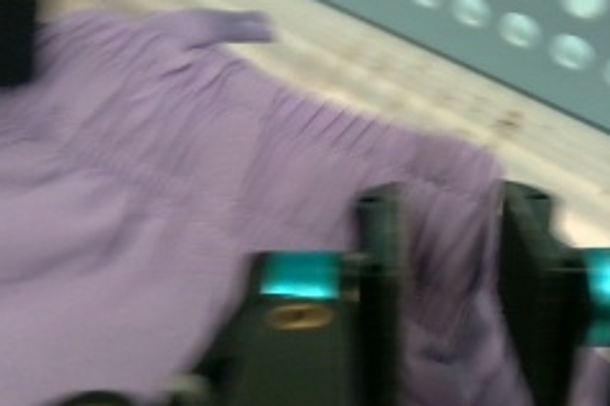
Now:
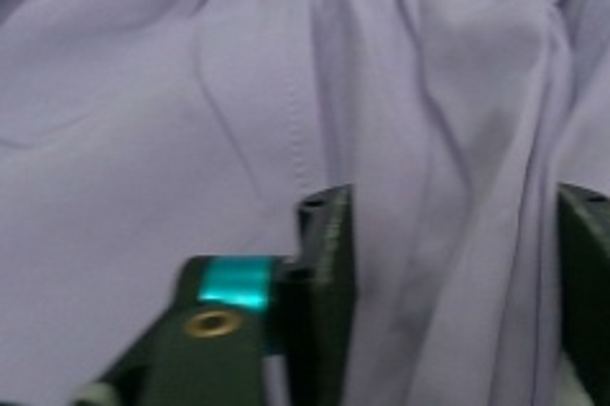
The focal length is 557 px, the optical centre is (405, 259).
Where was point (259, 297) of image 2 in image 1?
moved
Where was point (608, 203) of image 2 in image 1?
on the gripper
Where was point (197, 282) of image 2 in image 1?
on the gripper
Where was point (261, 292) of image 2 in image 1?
moved
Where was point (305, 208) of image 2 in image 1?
on the gripper
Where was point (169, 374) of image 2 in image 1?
on the gripper
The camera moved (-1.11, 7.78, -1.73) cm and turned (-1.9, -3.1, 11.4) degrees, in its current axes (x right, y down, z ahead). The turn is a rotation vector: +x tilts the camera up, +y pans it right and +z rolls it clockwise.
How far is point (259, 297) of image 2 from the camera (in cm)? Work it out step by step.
Match in image 1: it moved, so can't triangulate
Depth by eye ≈ 7.8 cm
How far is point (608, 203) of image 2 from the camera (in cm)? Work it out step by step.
Match in image 1: it moves with the camera, so can't triangulate
Depth by eye ≈ 9.1 cm
